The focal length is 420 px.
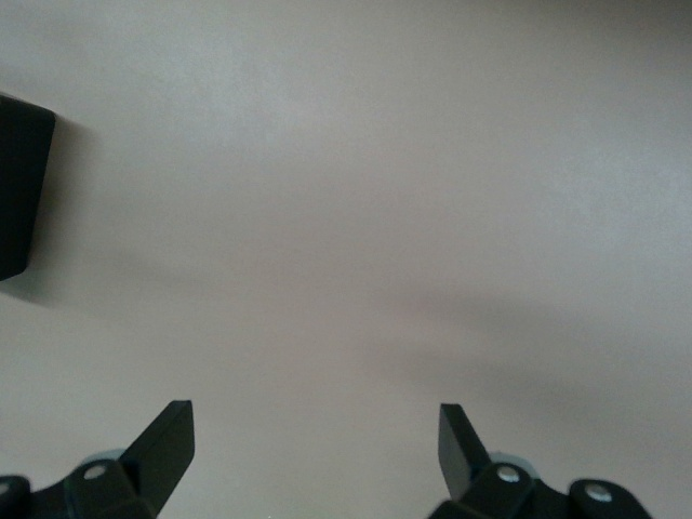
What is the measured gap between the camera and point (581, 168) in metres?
0.49

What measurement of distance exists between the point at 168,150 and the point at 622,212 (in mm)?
557

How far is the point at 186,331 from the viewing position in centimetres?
55.7

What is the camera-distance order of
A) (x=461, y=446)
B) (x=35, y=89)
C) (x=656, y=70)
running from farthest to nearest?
(x=35, y=89) > (x=656, y=70) > (x=461, y=446)

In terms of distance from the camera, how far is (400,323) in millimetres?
534

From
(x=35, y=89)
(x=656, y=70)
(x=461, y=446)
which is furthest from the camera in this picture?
(x=35, y=89)

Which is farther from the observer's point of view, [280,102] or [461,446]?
[280,102]

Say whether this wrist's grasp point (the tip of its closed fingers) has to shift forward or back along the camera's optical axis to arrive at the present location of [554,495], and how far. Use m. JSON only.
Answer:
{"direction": "back", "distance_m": 0.060}

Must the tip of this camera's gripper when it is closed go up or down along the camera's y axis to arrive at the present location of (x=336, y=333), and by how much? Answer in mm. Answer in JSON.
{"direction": "down", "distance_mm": 34}

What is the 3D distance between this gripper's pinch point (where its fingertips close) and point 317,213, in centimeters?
37.5

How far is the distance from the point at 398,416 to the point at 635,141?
443 mm

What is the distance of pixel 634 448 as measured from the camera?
540 millimetres

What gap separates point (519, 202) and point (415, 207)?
0.12m

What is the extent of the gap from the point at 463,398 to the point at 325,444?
0.644 ft

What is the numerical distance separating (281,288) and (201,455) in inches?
10.81

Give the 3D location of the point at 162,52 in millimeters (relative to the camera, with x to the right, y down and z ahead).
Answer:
(-224, -251, 499)

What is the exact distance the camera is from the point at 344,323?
540 mm

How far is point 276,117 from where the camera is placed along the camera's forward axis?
50.3 cm

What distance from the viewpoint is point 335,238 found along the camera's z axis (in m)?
0.52

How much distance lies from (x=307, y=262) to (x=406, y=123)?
206 mm

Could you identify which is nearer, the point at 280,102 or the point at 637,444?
the point at 280,102

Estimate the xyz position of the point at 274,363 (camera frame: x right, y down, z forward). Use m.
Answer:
(-0.099, 0.136, 0.556)

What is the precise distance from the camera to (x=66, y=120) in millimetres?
521

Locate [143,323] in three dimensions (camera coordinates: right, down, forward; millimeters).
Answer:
(-276, 84, 560)

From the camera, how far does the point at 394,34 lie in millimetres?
478

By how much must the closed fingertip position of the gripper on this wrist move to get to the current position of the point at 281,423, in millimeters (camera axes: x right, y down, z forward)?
(-81, 162, 406)

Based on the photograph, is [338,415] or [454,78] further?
[338,415]
